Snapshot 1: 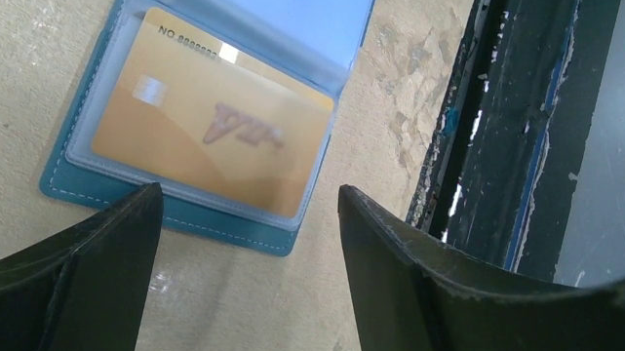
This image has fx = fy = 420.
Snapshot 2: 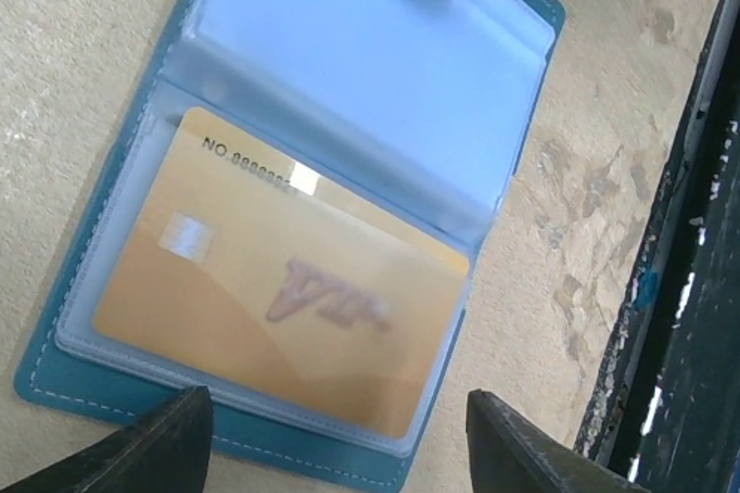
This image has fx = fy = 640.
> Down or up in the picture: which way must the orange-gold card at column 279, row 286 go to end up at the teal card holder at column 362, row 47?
up
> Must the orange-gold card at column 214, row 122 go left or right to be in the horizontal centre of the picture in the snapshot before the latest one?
right
